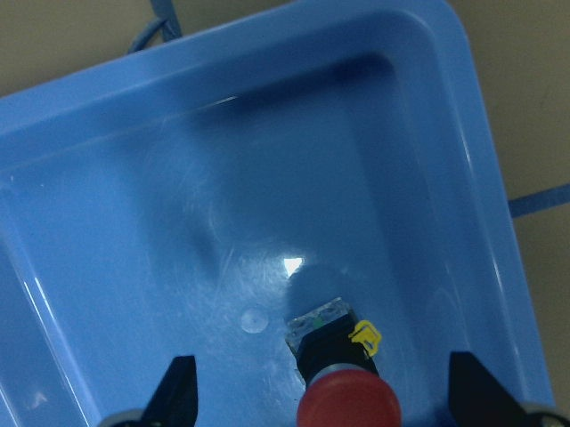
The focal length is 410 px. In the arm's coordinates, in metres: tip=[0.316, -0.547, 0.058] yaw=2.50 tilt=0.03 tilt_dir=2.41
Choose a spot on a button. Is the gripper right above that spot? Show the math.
Button: pixel (343, 374)
Spot straight below the gripper: (319, 363)
Error right in the picture ~ 0.008 m
Error up in the picture ~ 0.001 m
Picture right, in the arm's axes = (cos(yaw), sin(yaw)) = (cos(2.50), sin(2.50)) = (-0.801, 0.598)
Picture up, in the arm's axes = (-sin(yaw), cos(yaw)) = (-0.598, -0.801)
Move = error right * picture right + error up * picture up = 0.008 * (-0.801, 0.598) + 0.001 * (-0.598, -0.801) = (-0.007, 0.004) m
Target = tip + move = (0.316, -0.547) + (-0.007, 0.004) = (0.309, -0.543) m
Distance to move = sqrt((-0.007)**2 + 0.004**2) = 0.008 m
Lined up (within 0.02 m)? 0.008 < 0.02, so yes
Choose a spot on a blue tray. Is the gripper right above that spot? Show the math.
Blue tray: pixel (179, 178)
Spot straight below the gripper: (319, 363)
Error right in the picture ~ -0.063 m
Error up in the picture ~ 0.071 m
Picture right, in the arm's axes = (cos(yaw), sin(yaw)) = (cos(2.50), sin(2.50)) = (-0.801, 0.598)
Picture up, in the arm's axes = (-sin(yaw), cos(yaw)) = (-0.598, -0.801)
Move = error right * picture right + error up * picture up = -0.063 * (-0.801, 0.598) + 0.071 * (-0.598, -0.801) = (0.008, -0.095) m
Target = tip + move = (0.316, -0.547) + (0.008, -0.095) = (0.324, -0.642) m
Distance to move = sqrt(0.008**2 + (-0.095)**2) = 0.095 m
Lined up (within 0.02 m)? 0.095 >= 0.02, so no
